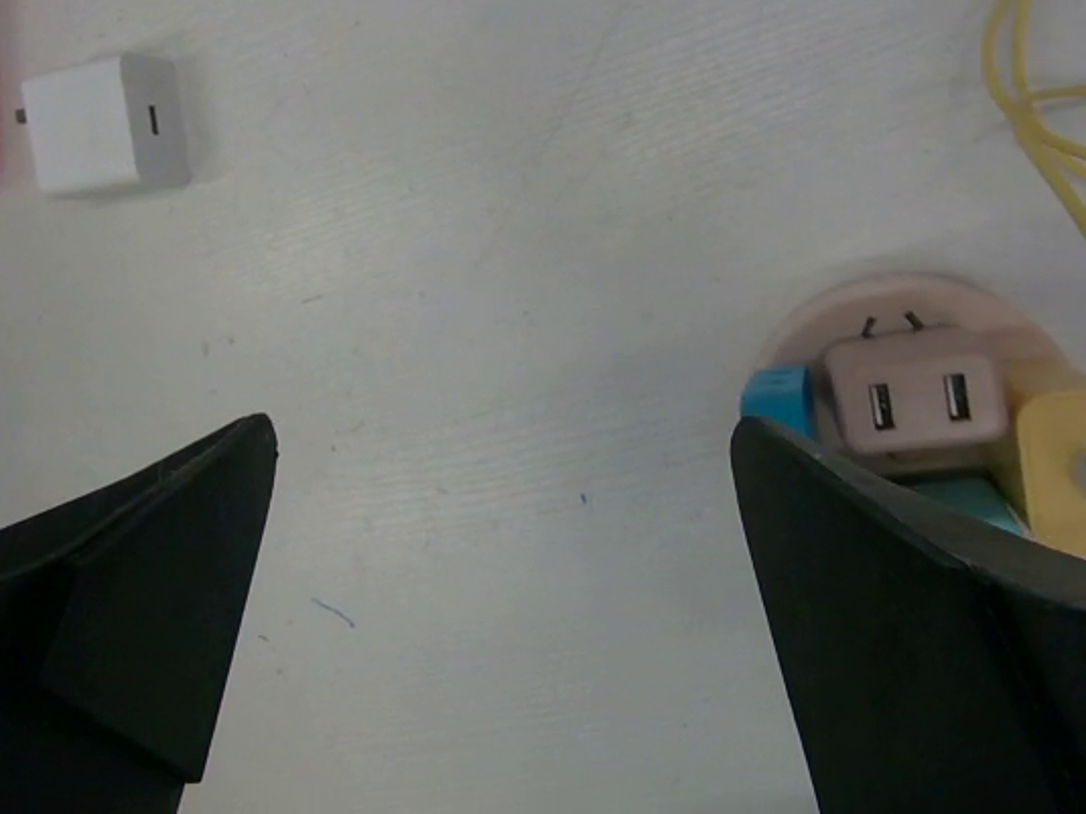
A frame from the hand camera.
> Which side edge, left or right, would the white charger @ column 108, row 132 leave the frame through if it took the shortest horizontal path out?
left
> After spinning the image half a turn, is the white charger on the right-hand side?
yes
